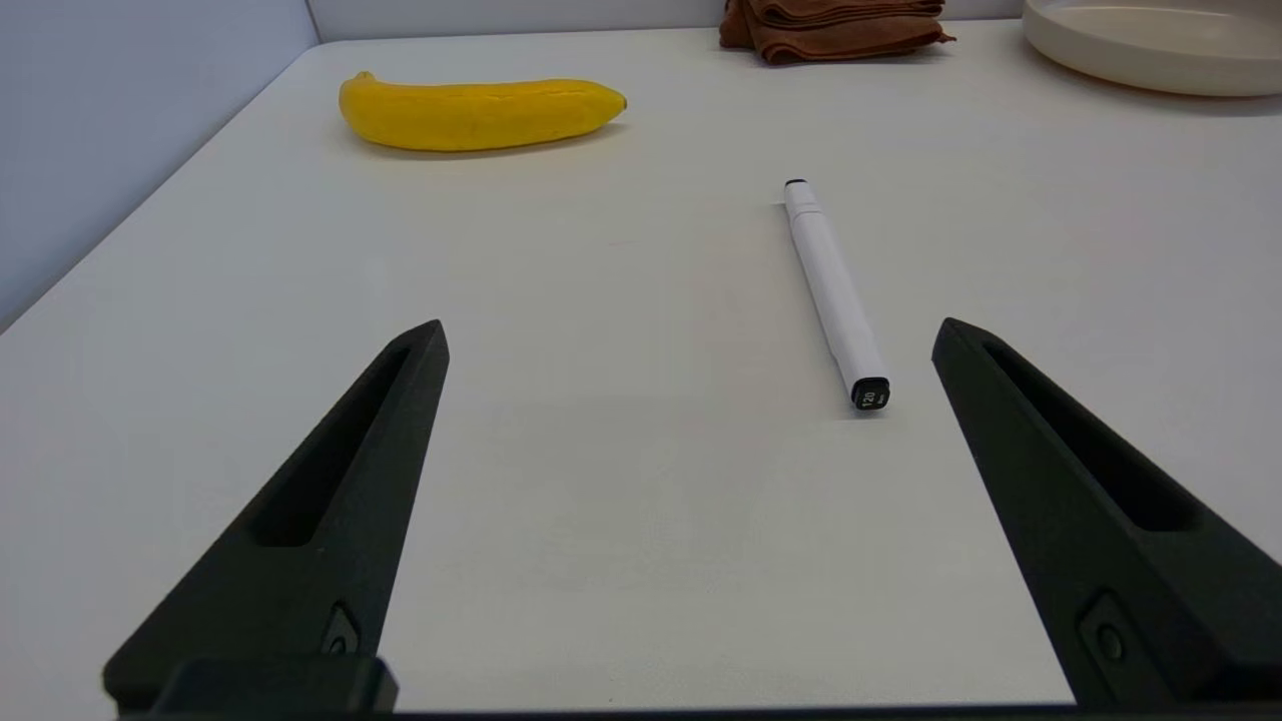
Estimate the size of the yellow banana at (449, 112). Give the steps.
True size: about 17.0 cm
Endpoints: (341, 109), (611, 118)
Apparent size = sqrt((611 - 341)^2 + (118 - 109)^2) = 270 px
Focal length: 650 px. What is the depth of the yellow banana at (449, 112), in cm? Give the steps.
Distance = focal length * true size / apparent size = 650 * 17.0 / 270 = 40.9 cm
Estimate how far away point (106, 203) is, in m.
0.35
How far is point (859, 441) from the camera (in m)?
0.22
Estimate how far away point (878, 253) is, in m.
0.30
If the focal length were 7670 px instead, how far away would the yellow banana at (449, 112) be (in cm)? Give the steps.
Distance = focal length * true size / apparent size = 7670 * 17.0 / 270 = 482.9 cm
